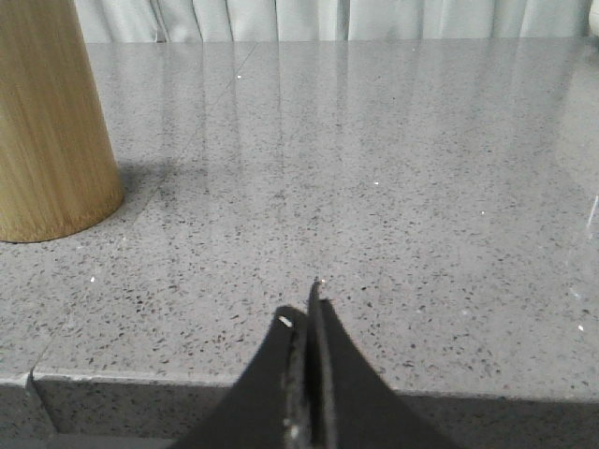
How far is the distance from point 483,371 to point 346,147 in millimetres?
222

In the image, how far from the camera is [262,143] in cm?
37.7

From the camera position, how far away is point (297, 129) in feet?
1.317

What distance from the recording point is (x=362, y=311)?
0.208 m

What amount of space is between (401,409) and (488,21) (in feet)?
2.430

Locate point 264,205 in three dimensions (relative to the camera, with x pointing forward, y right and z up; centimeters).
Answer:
(29.1, -2.0, 0.5)

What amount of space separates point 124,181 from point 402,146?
21.0cm

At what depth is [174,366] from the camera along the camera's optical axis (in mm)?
185

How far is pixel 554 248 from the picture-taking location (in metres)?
0.244

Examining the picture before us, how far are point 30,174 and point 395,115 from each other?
0.301 metres

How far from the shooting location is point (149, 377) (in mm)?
181

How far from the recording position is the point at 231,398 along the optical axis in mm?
75

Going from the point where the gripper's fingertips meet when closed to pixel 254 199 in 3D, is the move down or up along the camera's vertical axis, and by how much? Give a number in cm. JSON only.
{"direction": "up", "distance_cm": 4.1}

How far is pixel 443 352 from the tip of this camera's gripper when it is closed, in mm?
93

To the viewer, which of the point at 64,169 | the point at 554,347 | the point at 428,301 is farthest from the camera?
the point at 64,169

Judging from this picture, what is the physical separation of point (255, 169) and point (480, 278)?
0.175m

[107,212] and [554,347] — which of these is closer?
[554,347]

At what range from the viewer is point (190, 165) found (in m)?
0.346

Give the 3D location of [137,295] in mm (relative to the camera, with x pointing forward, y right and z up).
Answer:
(222, -76, -39)

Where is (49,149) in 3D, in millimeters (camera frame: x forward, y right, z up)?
(241, -128, 33)

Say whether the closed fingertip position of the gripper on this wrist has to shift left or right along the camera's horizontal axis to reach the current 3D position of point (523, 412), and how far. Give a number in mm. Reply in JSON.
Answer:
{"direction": "right", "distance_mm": 81}

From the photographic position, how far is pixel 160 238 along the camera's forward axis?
0.263m

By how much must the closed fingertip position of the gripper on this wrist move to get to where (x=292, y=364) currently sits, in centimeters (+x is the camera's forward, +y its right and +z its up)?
(-3.1, -0.4, 0.4)

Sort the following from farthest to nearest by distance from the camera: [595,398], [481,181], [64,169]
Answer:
1. [481,181]
2. [64,169]
3. [595,398]

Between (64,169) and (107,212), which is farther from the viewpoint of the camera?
(107,212)

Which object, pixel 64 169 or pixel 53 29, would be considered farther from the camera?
pixel 64 169

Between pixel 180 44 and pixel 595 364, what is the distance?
694 millimetres
